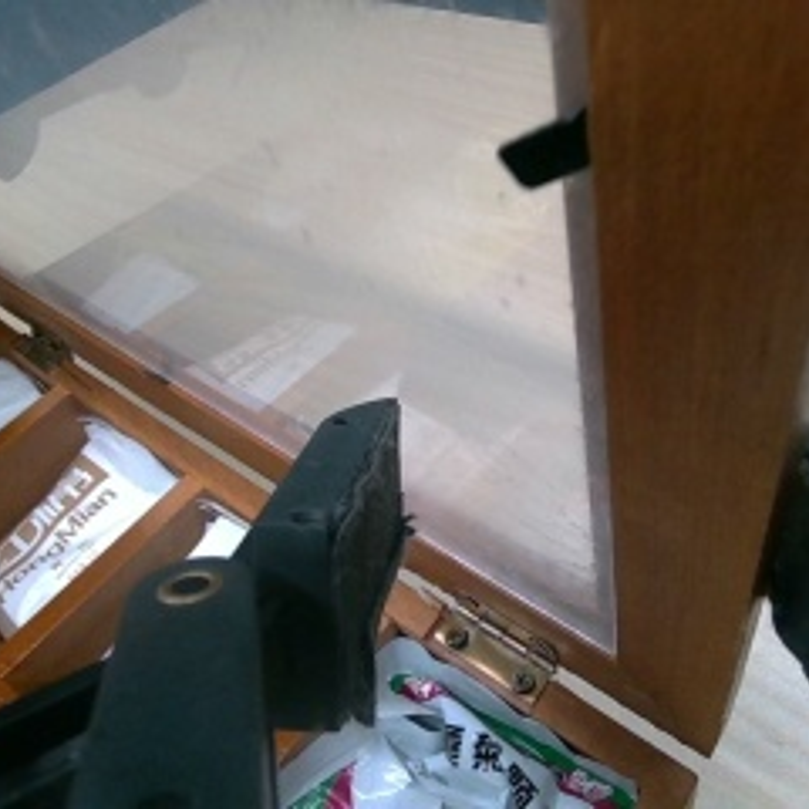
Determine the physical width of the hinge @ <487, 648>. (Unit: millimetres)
11
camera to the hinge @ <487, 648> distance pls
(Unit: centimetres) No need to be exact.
14
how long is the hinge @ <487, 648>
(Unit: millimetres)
24
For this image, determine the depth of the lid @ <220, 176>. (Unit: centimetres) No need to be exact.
9
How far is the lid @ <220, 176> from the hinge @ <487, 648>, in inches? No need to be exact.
4
